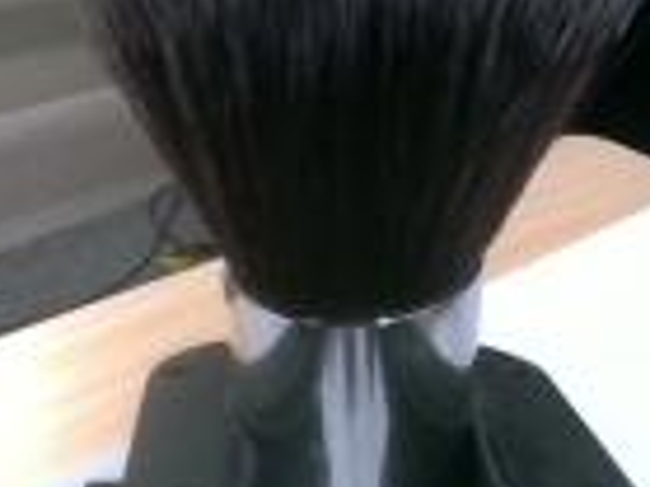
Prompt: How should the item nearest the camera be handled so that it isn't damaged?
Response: Keep hold of it below the soft part and avoid crushing or bending the hairs.

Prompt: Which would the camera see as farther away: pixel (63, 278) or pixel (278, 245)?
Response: Ranking pixel (63, 278) and pixel (278, 245) by depth, the farther comes out as pixel (63, 278).

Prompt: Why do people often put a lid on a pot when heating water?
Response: A lid traps heat and steam, so the water boils sooner.

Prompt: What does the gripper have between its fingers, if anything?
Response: It has a brush with dark bristles and a shiny silver collar between its fingers.

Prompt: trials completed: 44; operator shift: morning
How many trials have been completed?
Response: 44 trials

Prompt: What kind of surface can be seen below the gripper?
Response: There is a light wood-coloured tabletop with a white area on the right.

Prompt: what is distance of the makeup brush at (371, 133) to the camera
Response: Relative to the camera, the makeup brush at (371, 133) sits at a depth of 2.8 inches.

